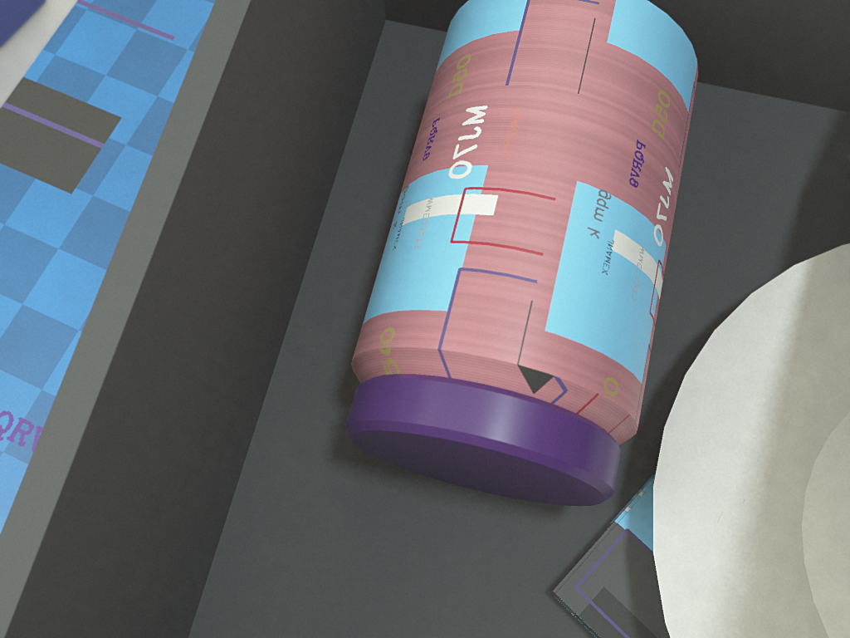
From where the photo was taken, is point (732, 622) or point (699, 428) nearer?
point (732, 622)

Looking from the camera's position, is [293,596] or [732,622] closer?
[732,622]

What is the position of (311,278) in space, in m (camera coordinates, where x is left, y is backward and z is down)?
(0.039, -0.292, -0.014)

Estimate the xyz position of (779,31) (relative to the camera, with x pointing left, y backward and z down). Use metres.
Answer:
(-0.119, -0.282, -0.096)

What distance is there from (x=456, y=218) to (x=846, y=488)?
0.468 feet

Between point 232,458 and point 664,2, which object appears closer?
point 232,458

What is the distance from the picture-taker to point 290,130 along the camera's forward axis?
0.239m

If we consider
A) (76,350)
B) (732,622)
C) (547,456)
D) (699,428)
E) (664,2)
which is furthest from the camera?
(664,2)

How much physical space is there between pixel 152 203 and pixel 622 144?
0.395 ft

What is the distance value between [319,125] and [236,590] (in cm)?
14.7

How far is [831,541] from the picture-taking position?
0.242 m

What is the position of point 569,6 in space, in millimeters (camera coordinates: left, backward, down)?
(-39, -231, -86)

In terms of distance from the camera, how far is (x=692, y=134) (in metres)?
0.309

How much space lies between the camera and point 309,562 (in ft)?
0.857

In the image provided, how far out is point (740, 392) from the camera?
0.254 metres

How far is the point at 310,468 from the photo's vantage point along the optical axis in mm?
271

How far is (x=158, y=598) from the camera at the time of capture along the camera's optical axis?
8.63 inches

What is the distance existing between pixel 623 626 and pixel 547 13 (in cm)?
17.5

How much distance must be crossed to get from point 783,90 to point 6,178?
0.287m

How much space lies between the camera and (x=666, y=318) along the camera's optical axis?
286mm

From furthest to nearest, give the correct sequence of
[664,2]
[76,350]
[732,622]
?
[664,2]
[732,622]
[76,350]

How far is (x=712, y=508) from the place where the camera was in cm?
23.9

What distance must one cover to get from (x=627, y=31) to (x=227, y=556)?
0.194 metres
